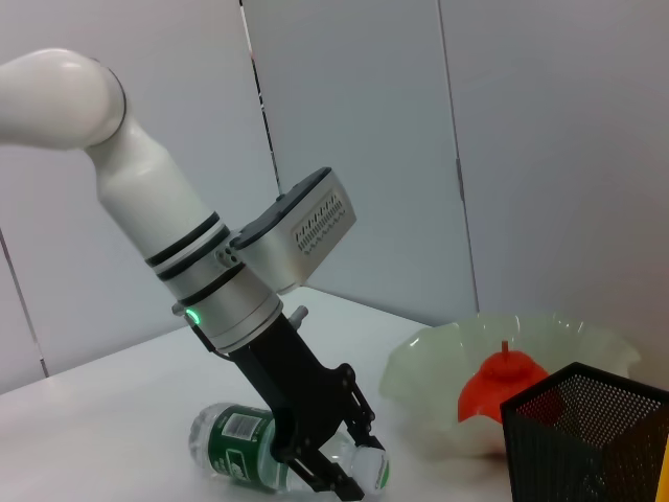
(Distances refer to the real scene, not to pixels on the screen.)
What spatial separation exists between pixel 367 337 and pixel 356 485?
1.195 ft

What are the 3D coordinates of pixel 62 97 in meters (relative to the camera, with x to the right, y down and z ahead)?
(-0.158, -0.087, 0.361)

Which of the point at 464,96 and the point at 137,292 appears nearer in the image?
the point at 464,96

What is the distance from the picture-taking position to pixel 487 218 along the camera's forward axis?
68.9 cm

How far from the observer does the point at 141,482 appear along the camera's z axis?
0.579 metres

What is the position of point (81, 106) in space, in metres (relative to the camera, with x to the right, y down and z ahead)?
(-0.150, -0.084, 0.368)

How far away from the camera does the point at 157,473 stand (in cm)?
59.1

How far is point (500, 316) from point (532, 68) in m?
0.246

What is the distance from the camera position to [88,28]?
33.97 inches

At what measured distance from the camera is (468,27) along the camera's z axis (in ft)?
2.079

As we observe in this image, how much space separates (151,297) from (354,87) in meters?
0.436

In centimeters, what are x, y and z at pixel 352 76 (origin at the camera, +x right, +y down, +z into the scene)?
(1.4, -22.2, 80.3)

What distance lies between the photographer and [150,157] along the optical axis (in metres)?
0.404

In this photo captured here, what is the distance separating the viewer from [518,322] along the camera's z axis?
647 mm

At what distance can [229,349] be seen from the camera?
42.3cm

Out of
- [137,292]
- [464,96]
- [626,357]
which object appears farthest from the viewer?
[137,292]

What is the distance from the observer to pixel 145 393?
0.767m

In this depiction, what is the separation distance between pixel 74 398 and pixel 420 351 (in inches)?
17.52

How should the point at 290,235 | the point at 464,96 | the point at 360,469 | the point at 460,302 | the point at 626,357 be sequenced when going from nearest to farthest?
the point at 290,235 → the point at 360,469 → the point at 626,357 → the point at 464,96 → the point at 460,302

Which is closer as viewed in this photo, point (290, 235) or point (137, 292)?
point (290, 235)

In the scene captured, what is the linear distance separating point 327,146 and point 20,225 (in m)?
0.424

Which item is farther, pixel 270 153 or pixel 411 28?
pixel 270 153

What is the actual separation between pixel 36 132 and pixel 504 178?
0.447 meters
